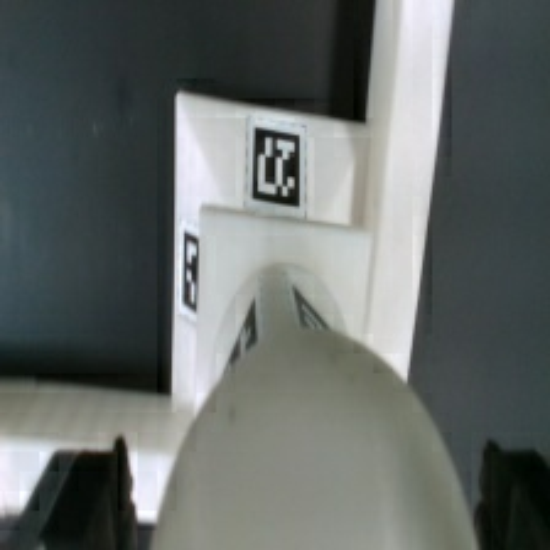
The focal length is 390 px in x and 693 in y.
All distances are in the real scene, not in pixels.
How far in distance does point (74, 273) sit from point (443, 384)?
0.189 meters

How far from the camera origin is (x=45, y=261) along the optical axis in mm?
179

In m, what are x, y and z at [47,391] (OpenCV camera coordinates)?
(-0.110, 0.032, 0.185)

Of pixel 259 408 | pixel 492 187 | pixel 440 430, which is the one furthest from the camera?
pixel 440 430

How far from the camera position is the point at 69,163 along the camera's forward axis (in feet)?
0.567

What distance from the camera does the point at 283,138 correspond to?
0.552ft

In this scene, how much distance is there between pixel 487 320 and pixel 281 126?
0.127 meters

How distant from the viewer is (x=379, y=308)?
169 mm

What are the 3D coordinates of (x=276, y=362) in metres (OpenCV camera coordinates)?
(0.000, 0.009, 0.066)

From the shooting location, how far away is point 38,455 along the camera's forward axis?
164 millimetres

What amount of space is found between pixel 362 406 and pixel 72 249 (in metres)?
0.161

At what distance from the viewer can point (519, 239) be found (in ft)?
0.660

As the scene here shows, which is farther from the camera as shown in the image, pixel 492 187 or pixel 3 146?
pixel 492 187

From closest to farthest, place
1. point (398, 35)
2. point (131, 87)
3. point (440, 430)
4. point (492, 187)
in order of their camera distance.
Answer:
point (398, 35) → point (131, 87) → point (492, 187) → point (440, 430)

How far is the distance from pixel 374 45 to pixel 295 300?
0.099 m

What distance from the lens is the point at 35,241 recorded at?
17.7 cm

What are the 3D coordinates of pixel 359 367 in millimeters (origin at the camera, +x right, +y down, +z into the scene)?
(14, 9, 66)

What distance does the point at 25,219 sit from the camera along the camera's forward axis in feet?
0.573

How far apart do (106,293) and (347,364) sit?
151mm

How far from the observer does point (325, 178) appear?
6.67 inches

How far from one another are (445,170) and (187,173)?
0.123m

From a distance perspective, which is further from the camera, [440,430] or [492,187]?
[440,430]
